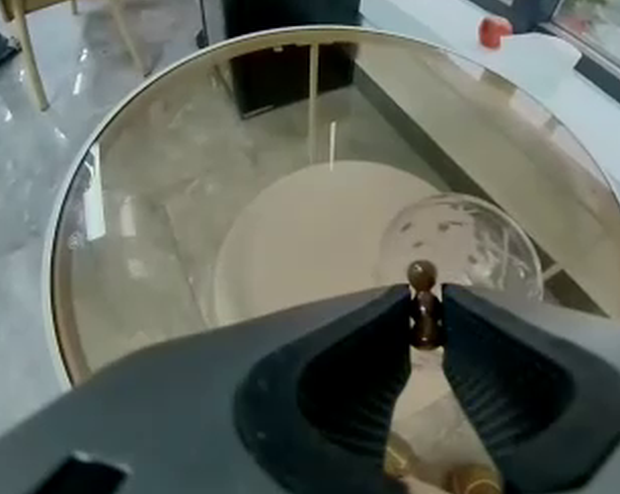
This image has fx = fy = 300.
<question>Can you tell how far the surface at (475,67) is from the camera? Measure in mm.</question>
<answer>377 millimetres</answer>
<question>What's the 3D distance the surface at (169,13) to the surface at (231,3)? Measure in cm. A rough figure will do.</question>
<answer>100 centimetres</answer>
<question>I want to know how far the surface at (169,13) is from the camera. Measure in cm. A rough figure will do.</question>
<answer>126 centimetres</answer>
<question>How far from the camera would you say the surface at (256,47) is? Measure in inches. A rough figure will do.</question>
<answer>16 inches</answer>
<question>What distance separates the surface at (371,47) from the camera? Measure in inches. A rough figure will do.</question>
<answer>17 inches</answer>
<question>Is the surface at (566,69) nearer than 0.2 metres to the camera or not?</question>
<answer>no</answer>
